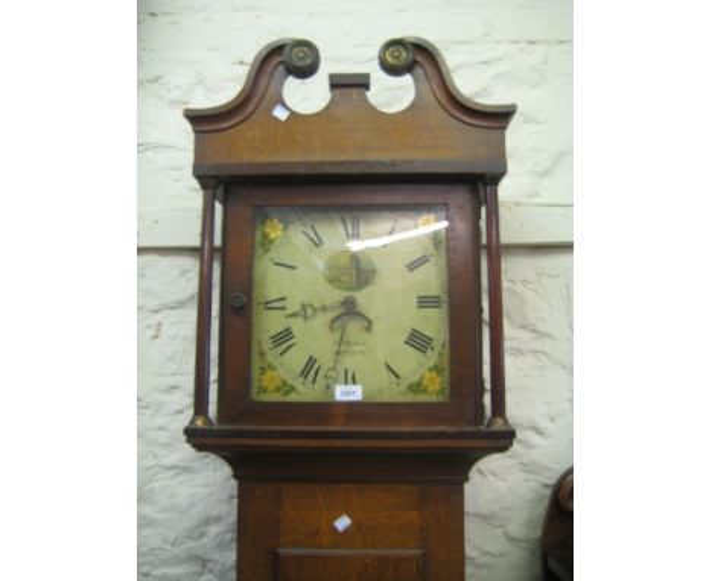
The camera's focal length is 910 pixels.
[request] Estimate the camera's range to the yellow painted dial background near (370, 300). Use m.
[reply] approx. 1.409 metres
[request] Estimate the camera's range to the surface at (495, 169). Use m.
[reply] approx. 1.381 metres
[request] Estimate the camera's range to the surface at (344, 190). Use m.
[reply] approx. 1.422 metres
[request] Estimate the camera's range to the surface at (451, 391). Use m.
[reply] approx. 1.380 metres
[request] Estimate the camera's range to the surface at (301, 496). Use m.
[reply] approx. 1.425 metres
